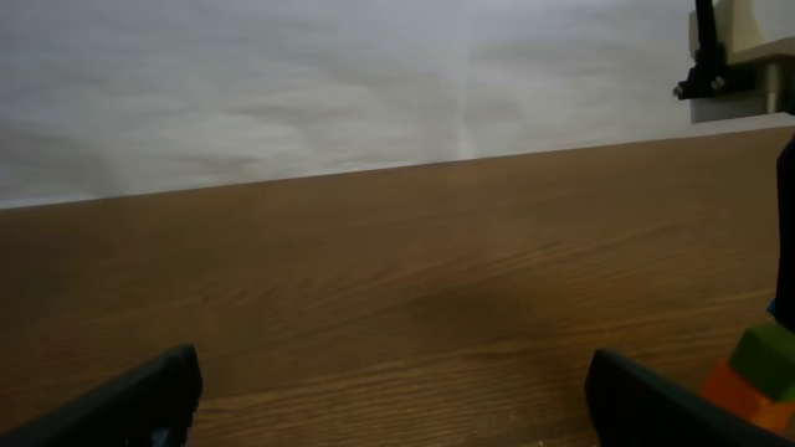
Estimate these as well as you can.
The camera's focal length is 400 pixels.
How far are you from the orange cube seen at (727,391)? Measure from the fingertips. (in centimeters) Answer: Something like 24 cm.
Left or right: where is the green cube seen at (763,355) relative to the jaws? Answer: From what I can see, right.
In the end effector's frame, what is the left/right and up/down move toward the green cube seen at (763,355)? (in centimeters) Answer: To center the green cube seen at (763,355) on the tool axis, the gripper moves 19 cm to the right and 8 cm down.
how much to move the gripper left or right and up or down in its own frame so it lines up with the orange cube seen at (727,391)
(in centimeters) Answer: Go 19 cm to the right and 11 cm down.
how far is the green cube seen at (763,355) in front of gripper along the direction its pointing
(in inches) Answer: Looks like 4 in.
